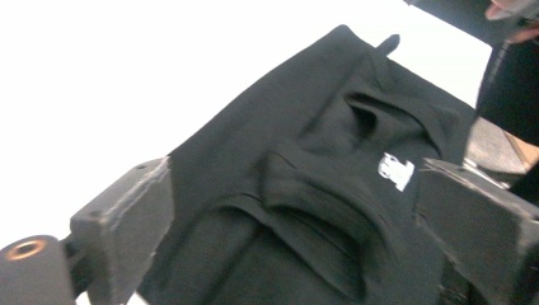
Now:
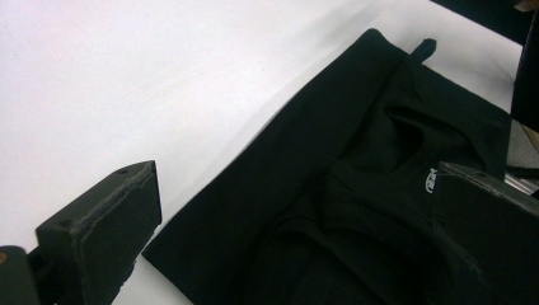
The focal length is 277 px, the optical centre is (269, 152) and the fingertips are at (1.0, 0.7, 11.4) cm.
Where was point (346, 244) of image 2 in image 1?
[287, 221]
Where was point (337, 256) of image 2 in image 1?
[276, 232]
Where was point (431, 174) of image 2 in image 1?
[384, 158]
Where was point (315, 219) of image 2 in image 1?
[258, 197]
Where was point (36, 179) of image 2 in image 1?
out of view
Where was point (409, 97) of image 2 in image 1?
[370, 86]
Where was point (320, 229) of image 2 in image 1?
[262, 207]
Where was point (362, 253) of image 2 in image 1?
[303, 230]
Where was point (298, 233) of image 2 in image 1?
[238, 209]
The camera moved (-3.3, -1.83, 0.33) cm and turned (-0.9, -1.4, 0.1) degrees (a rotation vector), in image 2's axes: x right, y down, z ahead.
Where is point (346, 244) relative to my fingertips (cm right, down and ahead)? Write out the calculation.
In image 1: (287, 221)
Lens distortion: small
Corrected for the turn = (287, 221) rotated by (0.9, 1.4, -0.1) degrees = (294, 216)
Disparity in x = 294 - 346 = -52 px
Pixels from centre = 294 - 269 = 25 px
Depth = (focal length * move right - pixels from centre * move ahead) / disparity = (277 * (-3.3) - 25 * 0.33) / (-52) = (-914.1 - 8.25) / (-52) = -922.35 / (-52) = 17.7 cm
Right of the camera = (x - centre x) * depth / focal length = (346 - 269) * 17.7 / 277 = 4.9 cm
Down from the camera = (y - centre y) * depth / focal length = (244 - 152) * 17.7 / 277 = 5.9 cm
Offset = (right, down, depth) - fingertips = (4.9, 5.9, 17.7) - (1.0, 0.7, 11.4) = (3.9, 5.2, 6.3) cm
Between the fingers? no
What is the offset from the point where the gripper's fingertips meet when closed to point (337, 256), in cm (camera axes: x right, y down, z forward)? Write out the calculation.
In image 1: (276, 232)
Lens distortion: small
Corrected for the turn = (276, 232) rotated by (0.9, 1.4, -0.1) degrees = (283, 227)
Disparity in x = 283 - 337 = -54 px
Pixels from centre = 283 - 269 = 14 px
Depth = (focal length * move right - pixels from centre * move ahead) / disparity = (277 * (-3.3) - 14 * 0.33) / (-54) = (-914.1 - 4.62) / (-54) = -918.72 / (-54) = 17.0 cm
Right of the camera = (x - centre x) * depth / focal length = (337 - 269) * 17.0 / 277 = 4.2 cm
Down from the camera = (y - centre y) * depth / focal length = (256 - 152) * 17.0 / 277 = 6.4 cm
Offset = (right, down, depth) - fingertips = (4.2, 6.4, 17.0) - (1.0, 0.7, 11.4) = (3.2, 5.7, 5.6) cm
Between the fingers? no
